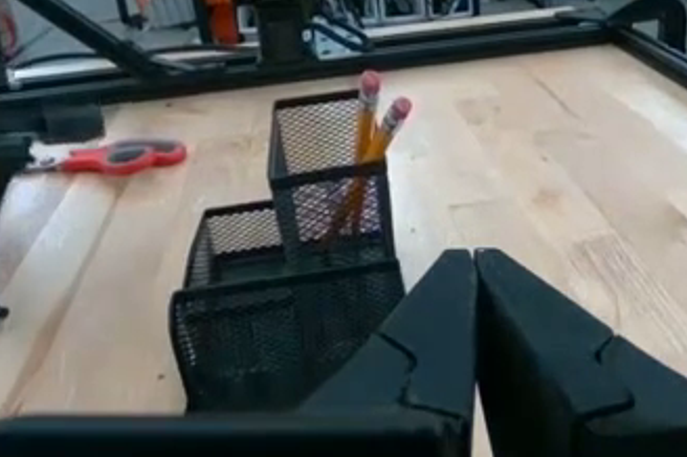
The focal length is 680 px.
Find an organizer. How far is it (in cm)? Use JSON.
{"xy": [319, 179], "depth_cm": 30.6}
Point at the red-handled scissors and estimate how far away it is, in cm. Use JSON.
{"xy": [128, 156], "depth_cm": 55.6}
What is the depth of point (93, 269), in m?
0.428
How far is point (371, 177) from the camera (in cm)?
30.5
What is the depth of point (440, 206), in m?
0.466
